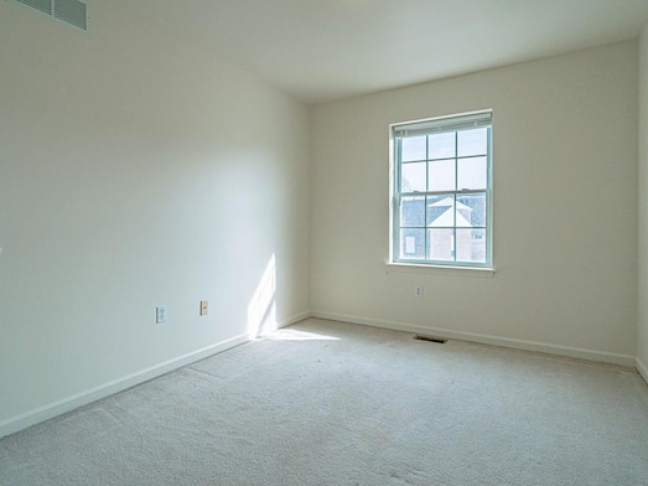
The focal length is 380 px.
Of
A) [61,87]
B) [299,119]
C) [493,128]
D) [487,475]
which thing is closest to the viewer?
[487,475]

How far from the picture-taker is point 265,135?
3.87m

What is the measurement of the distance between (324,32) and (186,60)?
109cm

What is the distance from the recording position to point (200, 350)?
10.2ft

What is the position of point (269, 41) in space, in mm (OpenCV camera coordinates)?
(-430, -1572, 2949)

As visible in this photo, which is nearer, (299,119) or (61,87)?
(61,87)

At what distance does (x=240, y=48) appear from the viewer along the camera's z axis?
3.07 metres

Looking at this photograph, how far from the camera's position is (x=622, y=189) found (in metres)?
3.03

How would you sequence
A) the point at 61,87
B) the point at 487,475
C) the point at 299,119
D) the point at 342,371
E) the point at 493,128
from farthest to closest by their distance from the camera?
the point at 299,119 > the point at 493,128 > the point at 342,371 > the point at 61,87 > the point at 487,475

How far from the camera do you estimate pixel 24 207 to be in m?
2.03

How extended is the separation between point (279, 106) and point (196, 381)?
2841mm

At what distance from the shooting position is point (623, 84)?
3.01m

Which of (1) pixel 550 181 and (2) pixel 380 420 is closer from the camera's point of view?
(2) pixel 380 420

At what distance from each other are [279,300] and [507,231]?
93.3 inches

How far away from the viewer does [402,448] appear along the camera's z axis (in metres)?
1.92

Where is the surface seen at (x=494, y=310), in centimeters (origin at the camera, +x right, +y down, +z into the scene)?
(158, 63, 357)

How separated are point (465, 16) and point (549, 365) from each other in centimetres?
268

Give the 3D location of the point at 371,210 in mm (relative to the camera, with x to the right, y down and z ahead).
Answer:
(513, -364, 4210)

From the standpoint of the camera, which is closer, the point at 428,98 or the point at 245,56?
the point at 245,56

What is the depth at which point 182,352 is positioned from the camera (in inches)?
117

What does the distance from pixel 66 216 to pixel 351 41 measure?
2355 mm

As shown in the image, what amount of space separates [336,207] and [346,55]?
1.70 metres

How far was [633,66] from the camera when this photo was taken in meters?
2.98
